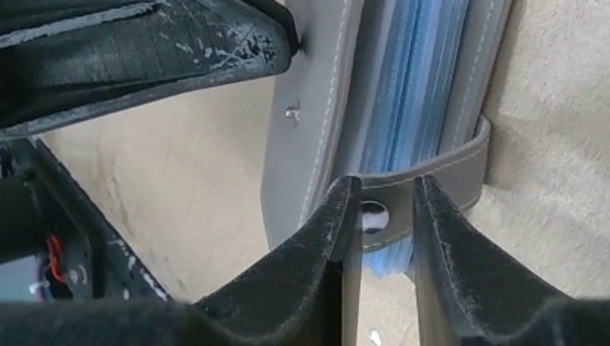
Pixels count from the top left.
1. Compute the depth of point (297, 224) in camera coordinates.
19.2 cm
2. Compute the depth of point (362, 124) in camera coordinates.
16.9 cm
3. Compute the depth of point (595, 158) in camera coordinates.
14.9 cm
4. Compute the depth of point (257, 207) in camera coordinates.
28.7 cm
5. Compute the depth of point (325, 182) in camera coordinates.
17.9 cm
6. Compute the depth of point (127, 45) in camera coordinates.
16.6 cm
